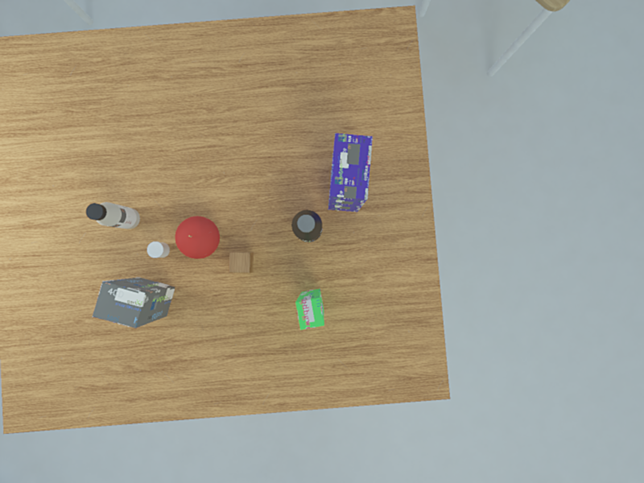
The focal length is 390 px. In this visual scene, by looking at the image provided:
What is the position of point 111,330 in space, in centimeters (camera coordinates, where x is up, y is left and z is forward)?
(-18.2, 43.0, 79.8)

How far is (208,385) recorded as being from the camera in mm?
793

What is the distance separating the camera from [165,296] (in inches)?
29.99

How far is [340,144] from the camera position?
0.631 meters

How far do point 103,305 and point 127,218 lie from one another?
17.9 centimetres

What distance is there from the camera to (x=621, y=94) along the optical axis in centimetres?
161.8

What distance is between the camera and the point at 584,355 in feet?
5.165

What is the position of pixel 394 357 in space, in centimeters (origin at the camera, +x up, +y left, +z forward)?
(-23.7, -14.7, 79.5)

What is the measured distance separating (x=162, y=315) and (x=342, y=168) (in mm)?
458

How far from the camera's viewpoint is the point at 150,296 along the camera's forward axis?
69.0cm

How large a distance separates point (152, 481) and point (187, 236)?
133.9 centimetres

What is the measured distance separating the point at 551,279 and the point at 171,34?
1.578 metres

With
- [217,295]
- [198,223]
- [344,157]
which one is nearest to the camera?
[344,157]

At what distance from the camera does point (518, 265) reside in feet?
5.215

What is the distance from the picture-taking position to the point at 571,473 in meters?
1.555

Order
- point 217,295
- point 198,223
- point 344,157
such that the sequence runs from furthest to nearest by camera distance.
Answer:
point 217,295 > point 198,223 > point 344,157

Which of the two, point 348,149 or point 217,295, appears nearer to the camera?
point 348,149

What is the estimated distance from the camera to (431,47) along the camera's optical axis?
1627 millimetres

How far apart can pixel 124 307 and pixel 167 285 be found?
0.132 meters

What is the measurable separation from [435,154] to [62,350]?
4.631ft

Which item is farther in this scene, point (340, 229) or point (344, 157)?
point (340, 229)

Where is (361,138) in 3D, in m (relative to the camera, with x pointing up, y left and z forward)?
(0.167, -0.064, 0.632)
